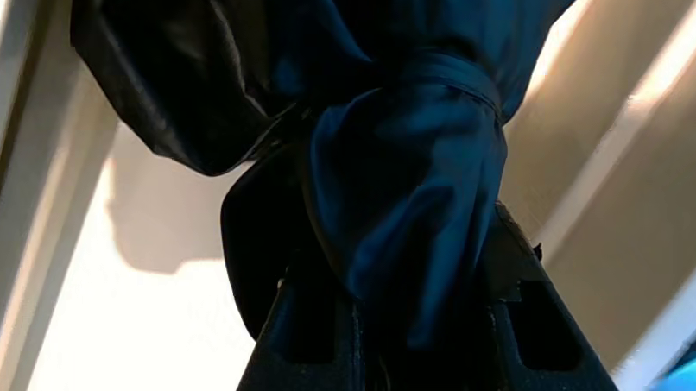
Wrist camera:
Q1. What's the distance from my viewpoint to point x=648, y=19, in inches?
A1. 8.4 in

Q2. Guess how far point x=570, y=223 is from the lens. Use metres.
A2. 0.220 m

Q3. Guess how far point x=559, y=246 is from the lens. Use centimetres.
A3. 22.2 cm

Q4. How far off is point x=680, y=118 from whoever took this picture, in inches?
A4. 7.6 in

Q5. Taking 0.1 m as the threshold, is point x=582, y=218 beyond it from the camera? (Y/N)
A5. Y

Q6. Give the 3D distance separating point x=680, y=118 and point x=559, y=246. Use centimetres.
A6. 6.4 cm

